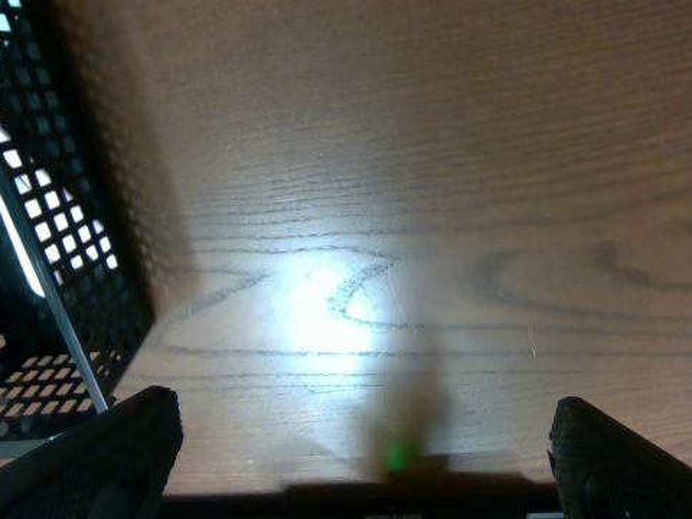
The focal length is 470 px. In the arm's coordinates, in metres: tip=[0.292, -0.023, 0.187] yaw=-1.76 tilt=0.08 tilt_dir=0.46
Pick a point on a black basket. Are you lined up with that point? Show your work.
Black basket: pixel (18, 355)
Spot straight below the gripper: (379, 195)
Error right in the image: about -0.254 m
Error up in the image: about -0.118 m
Image right, in the arm's axes = (cos(yaw), sin(yaw)) = (cos(-1.76), sin(-1.76)) = (-0.188, -0.982)
Image up, in the arm's axes = (-sin(yaw), cos(yaw)) = (0.982, -0.188)
Move = error right * image right + error up * image up = -0.254 * (-0.188, -0.982) + (-0.118) * (0.982, -0.188) = (-0.068, 0.272) m
Goal = tip + move = (0.292, -0.023) + (-0.068, 0.272) = (0.224, 0.249) m
Length of the move = sqrt((-0.068)^2 + 0.272^2) = 0.280 m
Lined up (within 0.02 m)? 0.280 >= 0.02, so no
